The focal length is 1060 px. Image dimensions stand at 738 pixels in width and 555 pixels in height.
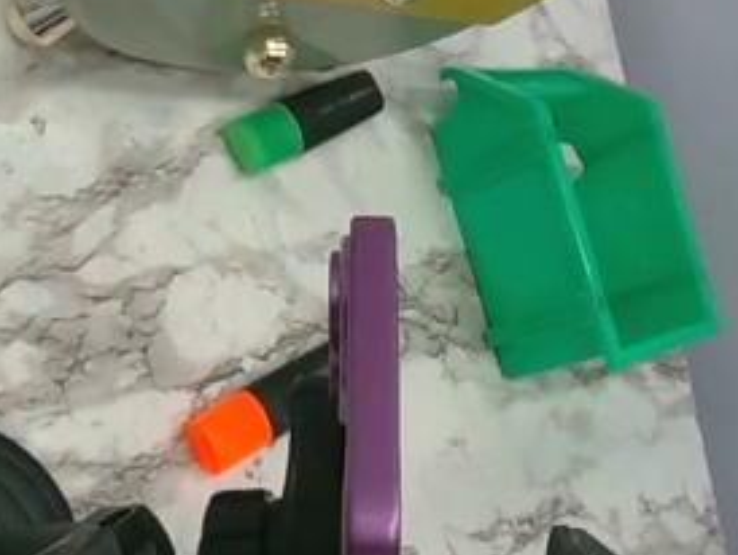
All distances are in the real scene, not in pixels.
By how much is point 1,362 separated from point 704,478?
49.7 centimetres

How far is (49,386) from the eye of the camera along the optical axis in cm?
41.1

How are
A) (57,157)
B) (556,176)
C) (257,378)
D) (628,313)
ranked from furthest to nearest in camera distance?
(628,313)
(556,176)
(257,378)
(57,157)

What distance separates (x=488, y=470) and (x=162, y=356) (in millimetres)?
207

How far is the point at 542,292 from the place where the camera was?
563 millimetres

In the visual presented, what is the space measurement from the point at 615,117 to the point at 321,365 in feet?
0.851

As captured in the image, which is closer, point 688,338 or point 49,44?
point 49,44

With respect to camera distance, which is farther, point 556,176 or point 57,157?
point 556,176

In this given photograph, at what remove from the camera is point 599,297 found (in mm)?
539

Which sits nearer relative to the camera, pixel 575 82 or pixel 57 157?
pixel 57 157

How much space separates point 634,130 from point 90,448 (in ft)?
1.238

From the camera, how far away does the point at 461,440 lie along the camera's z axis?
561 mm

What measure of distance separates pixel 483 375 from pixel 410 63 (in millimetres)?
180

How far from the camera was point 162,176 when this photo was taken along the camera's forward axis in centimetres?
47.6

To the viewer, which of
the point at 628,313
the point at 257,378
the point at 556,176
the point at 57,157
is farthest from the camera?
the point at 628,313

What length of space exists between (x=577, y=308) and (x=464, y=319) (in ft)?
0.226

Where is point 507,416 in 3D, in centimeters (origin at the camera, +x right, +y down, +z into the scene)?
(7.8, 7.8, 59.2)

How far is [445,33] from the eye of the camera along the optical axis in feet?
1.658

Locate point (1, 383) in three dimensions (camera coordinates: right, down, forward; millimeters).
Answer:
(-139, 40, 399)

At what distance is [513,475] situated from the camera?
0.581 metres

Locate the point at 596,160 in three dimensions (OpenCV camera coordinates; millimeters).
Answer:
(137, -70, 651)

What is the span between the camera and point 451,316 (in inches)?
22.86

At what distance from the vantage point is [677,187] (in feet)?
2.045
